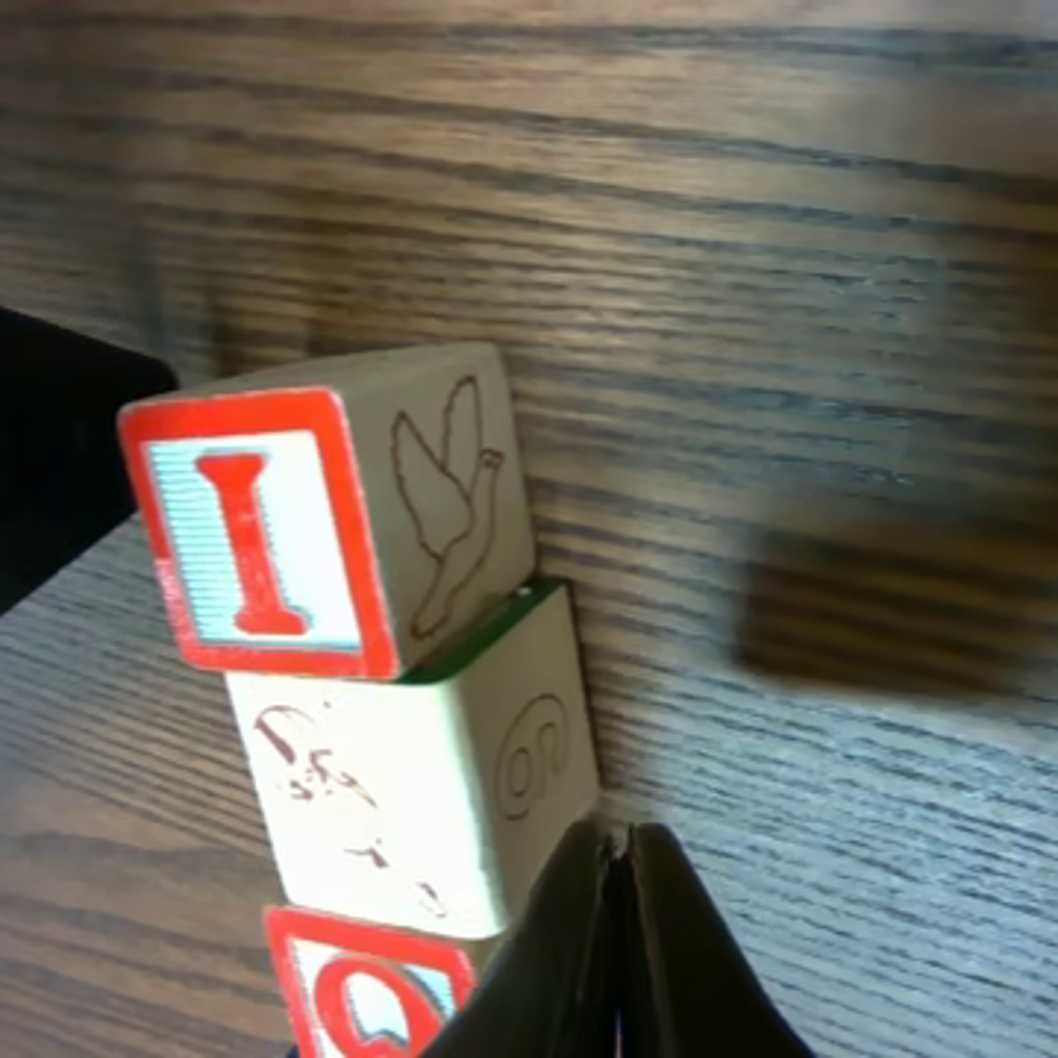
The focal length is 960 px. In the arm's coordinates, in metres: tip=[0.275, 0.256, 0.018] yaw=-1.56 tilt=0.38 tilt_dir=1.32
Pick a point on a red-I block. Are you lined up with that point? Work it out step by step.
Red-I block: at (333, 515)
Spot straight below the gripper: (693, 738)
Gap right in the picture ~ -0.029 m
Gap up in the picture ~ 0.035 m
Picture right, in the arm's axes = (cos(yaw), sin(yaw)) = (cos(-1.56), sin(-1.56)) = (0.011, -1.000)
Picture up, in the arm's axes = (-sin(yaw), cos(yaw)) = (1.000, 0.011)
Move = gap right * picture right + gap up * picture up = -0.029 * (0.011, -1.000) + 0.035 * (1.000, 0.011) = (0.035, 0.029) m
New position = tip + move = (0.275, 0.256) + (0.035, 0.029) = (0.310, 0.285) m
Length of the move = sqrt(0.035**2 + 0.029**2) = 0.045 m
Lined up (within 0.02 m)? 0.045 >= 0.02, so no
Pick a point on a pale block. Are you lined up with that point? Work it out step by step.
Pale block: at (418, 780)
Spot straight below the gripper: (693, 738)
Gap right in the picture ~ -0.022 m
Gap up in the picture ~ 0.007 m (measured parallel to the ground, though from here the point appears below the landing spot)
Picture right, in the arm's axes = (cos(yaw), sin(yaw)) = (cos(-1.56), sin(-1.56)) = (0.011, -1.000)
Picture up, in the arm's axes = (-sin(yaw), cos(yaw)) = (1.000, 0.011)
Move = gap right * picture right + gap up * picture up = -0.022 * (0.011, -1.000) + 0.007 * (1.000, 0.011) = (0.007, 0.022) m
New position = tip + move = (0.275, 0.256) + (0.007, 0.022) = (0.282, 0.278) m
Length of the move = sqrt(0.007**2 + 0.022**2) = 0.023 m
Lined up (within 0.02 m)? 0.023 >= 0.02, so no
